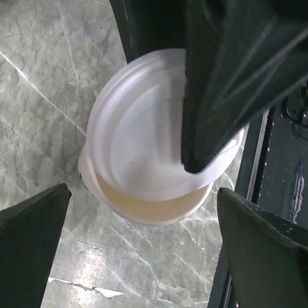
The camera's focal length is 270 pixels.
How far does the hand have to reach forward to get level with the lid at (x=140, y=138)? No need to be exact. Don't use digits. one centimetre
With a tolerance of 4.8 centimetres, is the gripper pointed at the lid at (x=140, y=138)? yes
